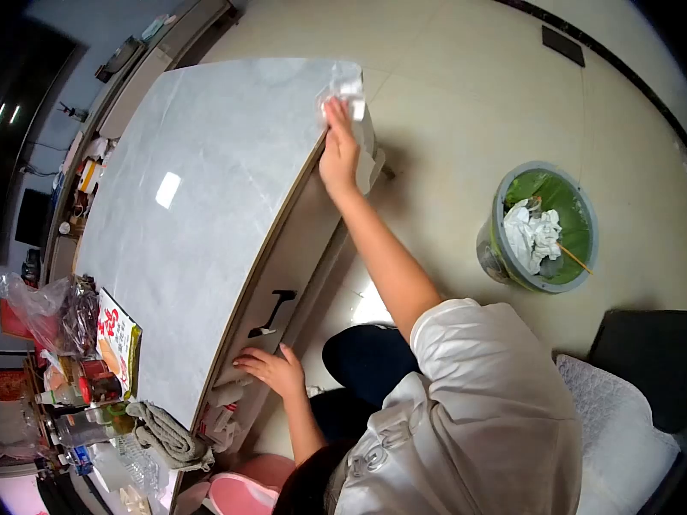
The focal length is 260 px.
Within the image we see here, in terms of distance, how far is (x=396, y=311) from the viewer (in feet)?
1.153

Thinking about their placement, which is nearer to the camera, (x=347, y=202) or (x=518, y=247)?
(x=347, y=202)

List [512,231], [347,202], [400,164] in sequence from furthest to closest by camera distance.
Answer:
[400,164] > [512,231] > [347,202]

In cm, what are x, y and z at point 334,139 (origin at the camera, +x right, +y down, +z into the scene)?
(-1.1, -16.1, 33.3)

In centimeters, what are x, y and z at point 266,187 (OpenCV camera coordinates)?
(-10.6, -9.8, 34.5)

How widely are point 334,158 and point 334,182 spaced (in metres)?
0.034

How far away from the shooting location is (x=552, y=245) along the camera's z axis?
17.85 inches

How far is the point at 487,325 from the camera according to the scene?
22.4 cm

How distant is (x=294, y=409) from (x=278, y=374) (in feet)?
0.238

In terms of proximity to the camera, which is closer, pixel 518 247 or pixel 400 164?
pixel 518 247

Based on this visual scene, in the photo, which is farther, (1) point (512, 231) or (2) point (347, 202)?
(1) point (512, 231)

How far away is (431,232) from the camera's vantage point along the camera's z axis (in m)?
0.753

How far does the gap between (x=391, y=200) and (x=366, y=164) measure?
329 millimetres

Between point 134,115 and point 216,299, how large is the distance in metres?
0.745

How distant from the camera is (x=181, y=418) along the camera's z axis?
342 mm

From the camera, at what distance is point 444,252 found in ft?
2.399

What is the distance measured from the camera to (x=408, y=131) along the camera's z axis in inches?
30.39

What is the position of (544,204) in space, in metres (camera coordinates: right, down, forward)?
(0.498, -0.136, 0.502)

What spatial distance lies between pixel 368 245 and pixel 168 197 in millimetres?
379

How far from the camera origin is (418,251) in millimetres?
770

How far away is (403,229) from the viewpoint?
31.32 inches

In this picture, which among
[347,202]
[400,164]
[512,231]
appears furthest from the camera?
[400,164]

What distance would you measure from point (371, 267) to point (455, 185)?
0.528 meters
